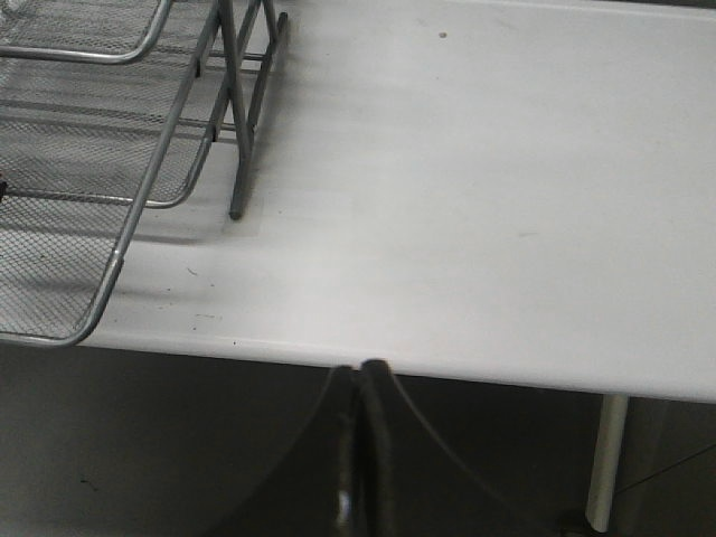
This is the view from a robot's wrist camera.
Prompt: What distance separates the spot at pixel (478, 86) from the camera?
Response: approx. 0.561 m

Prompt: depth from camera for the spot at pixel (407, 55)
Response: approx. 0.585 m

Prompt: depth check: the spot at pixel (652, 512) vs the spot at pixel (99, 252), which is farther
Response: the spot at pixel (652, 512)

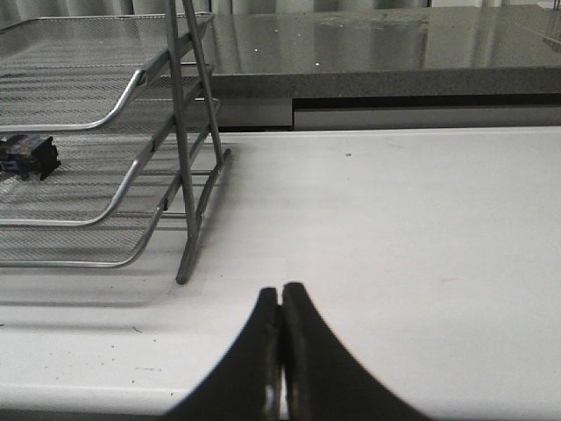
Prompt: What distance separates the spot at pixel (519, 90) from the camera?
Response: approx. 0.632 m

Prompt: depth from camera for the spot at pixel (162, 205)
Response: approx. 0.385 m

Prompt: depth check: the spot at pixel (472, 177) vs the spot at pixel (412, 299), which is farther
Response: the spot at pixel (472, 177)

